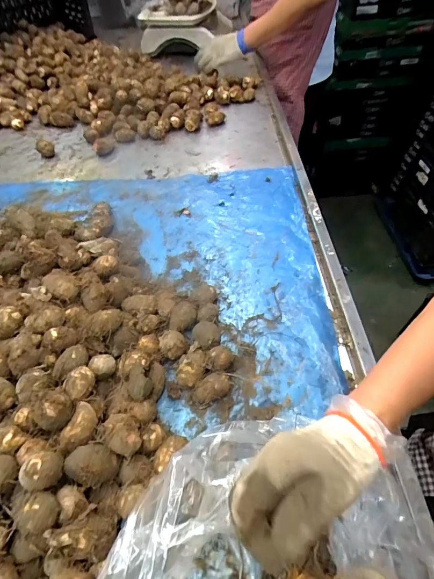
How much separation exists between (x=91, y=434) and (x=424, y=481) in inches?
22.30

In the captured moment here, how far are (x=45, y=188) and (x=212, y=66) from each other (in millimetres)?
612

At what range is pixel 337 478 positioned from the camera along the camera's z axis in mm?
249

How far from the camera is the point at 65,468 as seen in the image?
363 millimetres

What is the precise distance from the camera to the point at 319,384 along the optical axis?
0.481m

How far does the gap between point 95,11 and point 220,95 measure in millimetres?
759

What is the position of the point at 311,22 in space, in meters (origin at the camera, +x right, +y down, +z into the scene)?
(0.240, -0.676, 0.866)

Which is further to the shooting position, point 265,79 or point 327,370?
point 265,79

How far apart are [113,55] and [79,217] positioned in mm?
621

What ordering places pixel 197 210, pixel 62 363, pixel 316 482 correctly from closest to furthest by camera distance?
pixel 316 482 < pixel 62 363 < pixel 197 210

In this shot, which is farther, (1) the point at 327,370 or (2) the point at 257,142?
(2) the point at 257,142

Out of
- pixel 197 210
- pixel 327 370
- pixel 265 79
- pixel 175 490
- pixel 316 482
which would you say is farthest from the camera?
pixel 265 79

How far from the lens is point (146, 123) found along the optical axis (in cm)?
87.6

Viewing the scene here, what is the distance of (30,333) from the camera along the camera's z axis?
0.460 meters

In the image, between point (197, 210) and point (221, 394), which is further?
point (197, 210)

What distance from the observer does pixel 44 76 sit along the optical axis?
1.026 meters

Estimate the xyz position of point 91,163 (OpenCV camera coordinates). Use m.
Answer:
(-0.308, -0.308, 0.834)

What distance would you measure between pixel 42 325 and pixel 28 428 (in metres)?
0.130

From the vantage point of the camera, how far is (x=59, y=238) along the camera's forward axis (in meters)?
0.581

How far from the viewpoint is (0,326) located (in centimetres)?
47.5

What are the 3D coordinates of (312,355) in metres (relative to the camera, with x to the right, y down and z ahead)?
(0.142, 0.098, 0.507)

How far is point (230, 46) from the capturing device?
956 millimetres

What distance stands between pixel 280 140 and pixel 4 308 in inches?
27.33
